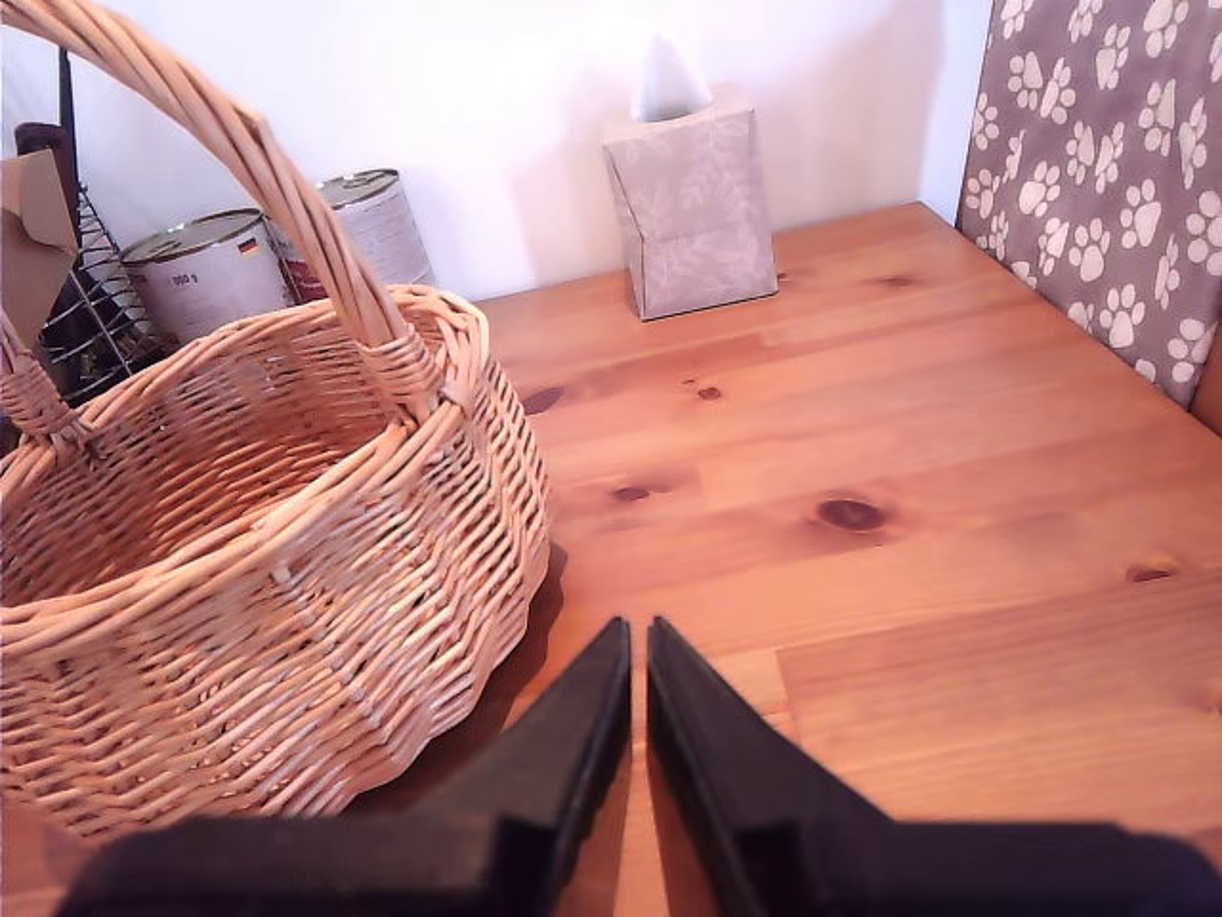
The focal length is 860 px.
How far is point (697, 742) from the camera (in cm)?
9.2
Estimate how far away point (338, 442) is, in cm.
40.8
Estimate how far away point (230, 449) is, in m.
0.387
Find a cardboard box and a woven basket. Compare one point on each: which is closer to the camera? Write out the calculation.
Cardboard box: pixel (684, 172), depth ~ 55.0 cm
Woven basket: pixel (277, 545), depth ~ 22.7 cm
Comparison: 22.7 < 55.0
Answer: woven basket
